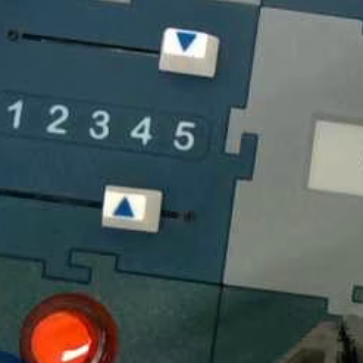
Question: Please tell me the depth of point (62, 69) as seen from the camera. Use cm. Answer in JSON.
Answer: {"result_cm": 23.9}

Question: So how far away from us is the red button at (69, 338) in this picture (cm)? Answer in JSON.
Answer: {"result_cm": 21.9}

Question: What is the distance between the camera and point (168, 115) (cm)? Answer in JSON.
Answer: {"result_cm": 23.1}

